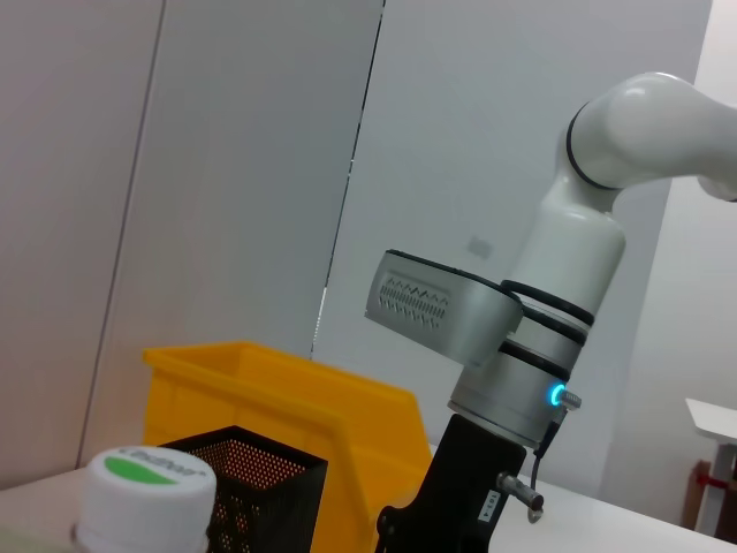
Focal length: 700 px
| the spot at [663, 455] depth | 2.59 m. |
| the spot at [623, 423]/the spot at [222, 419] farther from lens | The spot at [623, 423]. |
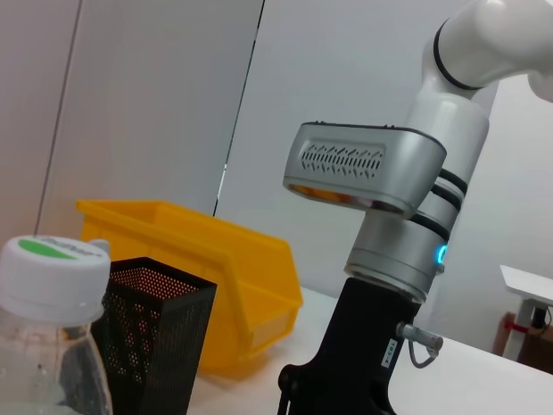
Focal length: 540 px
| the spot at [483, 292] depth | 2.64 m. |
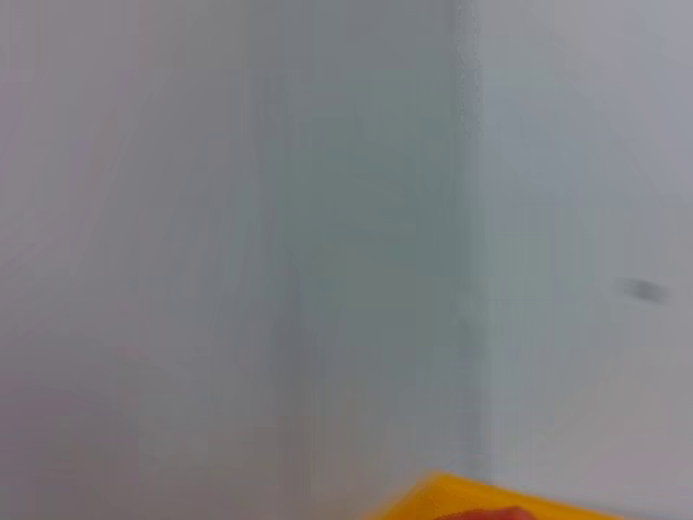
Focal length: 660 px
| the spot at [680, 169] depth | 0.71 m. |
